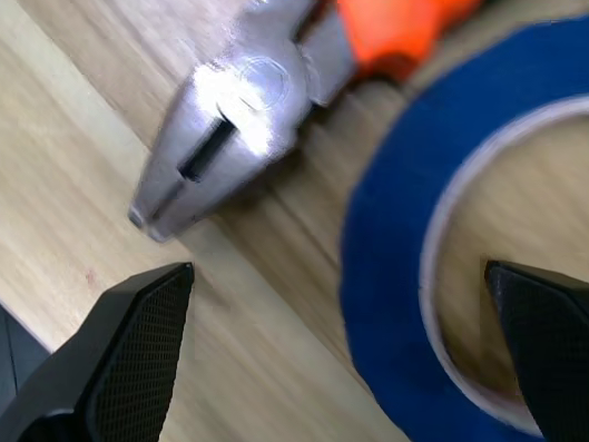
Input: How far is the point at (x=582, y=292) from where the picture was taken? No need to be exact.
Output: ~3in
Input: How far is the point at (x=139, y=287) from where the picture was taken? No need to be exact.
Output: ~3in
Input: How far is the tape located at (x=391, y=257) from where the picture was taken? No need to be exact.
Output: ~4in
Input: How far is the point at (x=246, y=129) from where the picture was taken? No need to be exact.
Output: ~4in
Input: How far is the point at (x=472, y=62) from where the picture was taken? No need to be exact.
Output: ~4in
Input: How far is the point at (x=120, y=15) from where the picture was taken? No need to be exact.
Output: ~4in
